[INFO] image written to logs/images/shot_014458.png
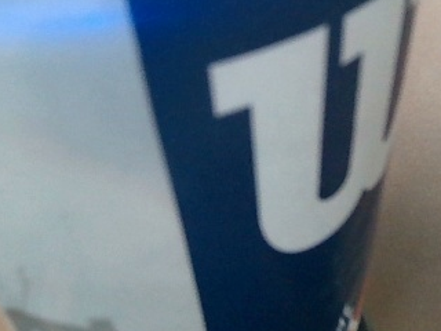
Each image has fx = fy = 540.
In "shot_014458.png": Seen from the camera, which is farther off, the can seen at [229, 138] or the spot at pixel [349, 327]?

spot at pixel [349, 327]

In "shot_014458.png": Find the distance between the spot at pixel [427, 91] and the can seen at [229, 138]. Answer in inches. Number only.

12.6

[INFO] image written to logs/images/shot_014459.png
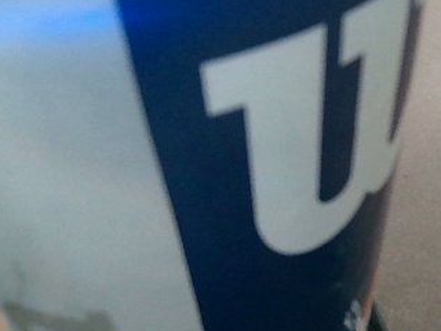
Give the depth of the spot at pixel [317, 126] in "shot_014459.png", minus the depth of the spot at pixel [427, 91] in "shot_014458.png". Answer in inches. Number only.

-11.1

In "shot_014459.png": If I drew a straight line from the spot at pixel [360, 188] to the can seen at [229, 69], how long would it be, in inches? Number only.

1.4

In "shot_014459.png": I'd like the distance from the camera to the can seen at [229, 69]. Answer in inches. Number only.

2.7

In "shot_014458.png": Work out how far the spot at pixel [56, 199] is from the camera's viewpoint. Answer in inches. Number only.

3.0

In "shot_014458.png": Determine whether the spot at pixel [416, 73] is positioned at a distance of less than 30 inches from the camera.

Yep

